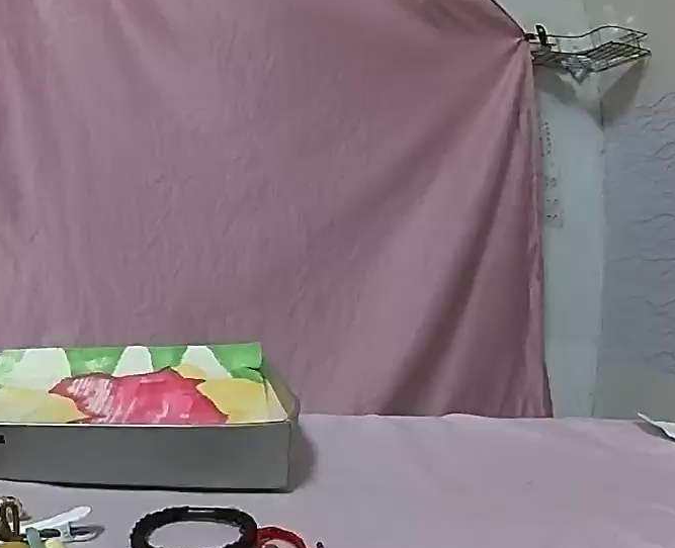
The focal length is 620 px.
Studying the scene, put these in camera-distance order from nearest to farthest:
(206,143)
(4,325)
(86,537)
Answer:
(86,537) < (4,325) < (206,143)

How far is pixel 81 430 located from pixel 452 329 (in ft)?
3.47

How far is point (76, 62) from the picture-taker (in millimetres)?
1164

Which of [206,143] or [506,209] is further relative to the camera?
[506,209]

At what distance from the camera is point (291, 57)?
1.24 m

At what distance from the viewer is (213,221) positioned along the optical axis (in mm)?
1200

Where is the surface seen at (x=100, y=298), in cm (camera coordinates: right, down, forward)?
(-44.8, 4.0, 112.9)

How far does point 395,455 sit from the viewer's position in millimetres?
393

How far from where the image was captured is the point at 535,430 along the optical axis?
0.48 m

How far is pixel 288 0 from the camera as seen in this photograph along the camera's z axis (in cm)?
123.7

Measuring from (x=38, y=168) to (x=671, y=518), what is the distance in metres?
1.18

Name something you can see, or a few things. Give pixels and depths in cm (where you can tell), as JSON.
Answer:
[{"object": "black bracelet", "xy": [193, 537]}, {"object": "grey tray", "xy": [28, 433], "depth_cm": 28.0}]

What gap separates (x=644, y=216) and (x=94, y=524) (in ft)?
4.55

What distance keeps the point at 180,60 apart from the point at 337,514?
3.659ft

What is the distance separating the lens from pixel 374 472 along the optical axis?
360 mm

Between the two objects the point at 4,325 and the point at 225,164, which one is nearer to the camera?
the point at 4,325

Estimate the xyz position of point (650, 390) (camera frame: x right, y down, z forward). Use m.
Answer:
(0.720, 0.210, 1.266)

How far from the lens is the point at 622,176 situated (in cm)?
140.3
